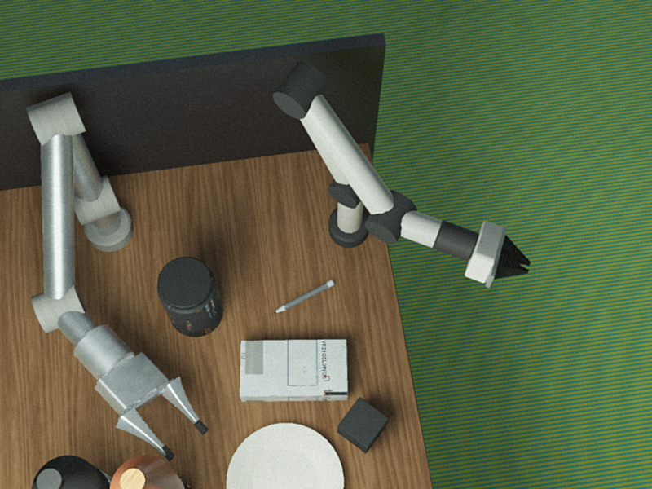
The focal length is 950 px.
| the box seen at (293, 370) distance to camera (metres) | 1.5 |
| the pen seen at (306, 296) depth value (metres) | 1.6 |
| nearer the camera, pixel (395, 121) or the cube seen at (363, 425) | cube seen at (363, 425) |
